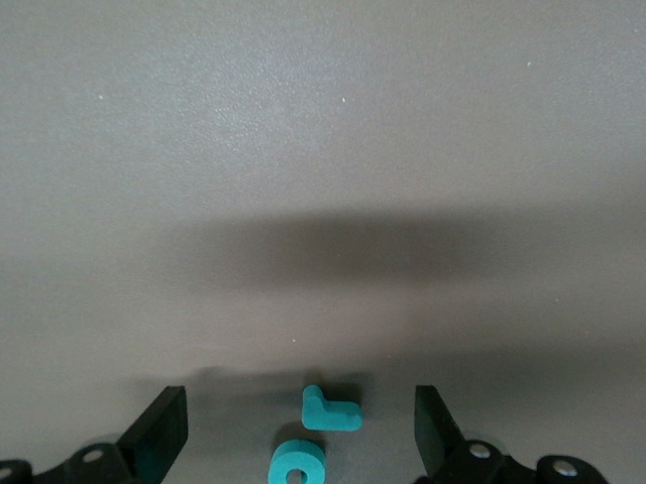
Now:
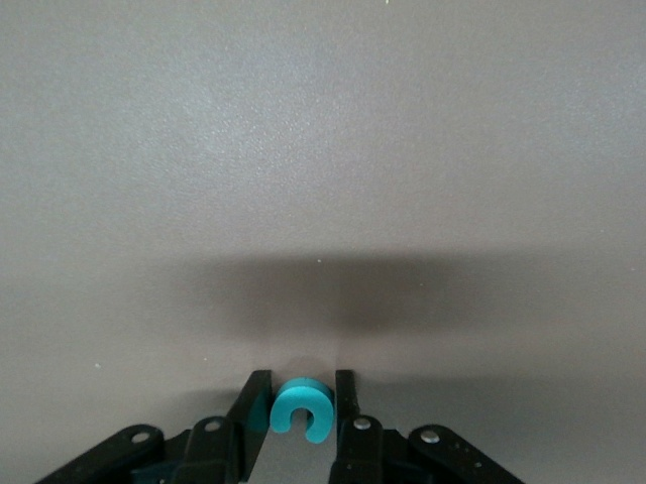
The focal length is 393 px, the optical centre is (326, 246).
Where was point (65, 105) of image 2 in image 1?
[50, 215]
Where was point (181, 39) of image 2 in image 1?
[150, 149]
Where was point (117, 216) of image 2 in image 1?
[107, 310]
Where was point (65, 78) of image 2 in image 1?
[47, 191]
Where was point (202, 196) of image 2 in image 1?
[182, 288]
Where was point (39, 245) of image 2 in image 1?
[40, 339]
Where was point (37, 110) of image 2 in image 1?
[26, 221]
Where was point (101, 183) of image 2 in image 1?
[90, 282]
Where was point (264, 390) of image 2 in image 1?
on the gripper
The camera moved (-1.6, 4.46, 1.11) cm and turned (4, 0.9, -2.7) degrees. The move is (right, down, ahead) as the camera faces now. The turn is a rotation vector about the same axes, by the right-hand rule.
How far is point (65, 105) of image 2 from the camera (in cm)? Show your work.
Match in image 1: (50, 215)
Lens distortion: small
With the camera's turn undone = (50, 215) rotated by (-4, -0.9, 2.7) degrees = (43, 229)
Shift in y = 229 - 105 = 124 px
Pixels from centre = 229 - 246 = -17 px
Depth = (focal length * move down - pixels from centre * move ahead) / shift = (393 * 4.46 - (-17) * 1.11) / 124 = (1752.78 - (-18.87)) / 124 = 1771.65 / 124 = 14.3 cm
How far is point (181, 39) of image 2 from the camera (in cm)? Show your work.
Match in image 1: (150, 149)
Lens distortion: small
With the camera's turn undone = (150, 149) rotated by (-4, -0.9, 2.7) degrees = (149, 169)
Shift in y = 169 - 39 = 130 px
Pixels from centre = 169 - 246 = -77 px
Depth = (focal length * move down - pixels from centre * move ahead) / shift = (393 * 4.46 - (-77) * 1.11) / 130 = (1752.78 - (-85.47)) / 130 = 1838.25 / 130 = 14.1 cm
